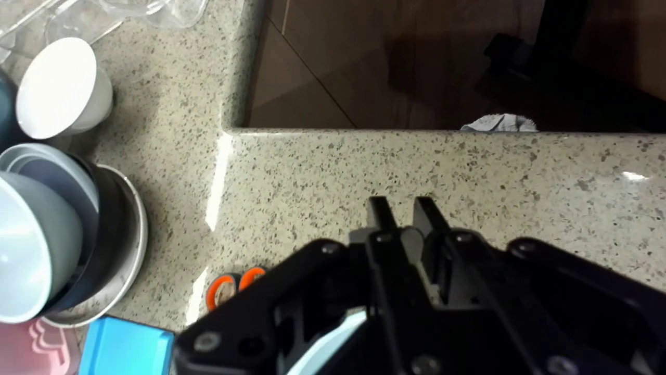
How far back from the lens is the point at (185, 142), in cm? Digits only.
44.0
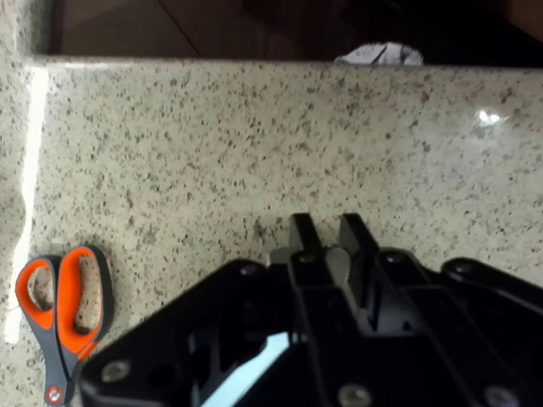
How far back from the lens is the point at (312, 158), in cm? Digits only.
29.0
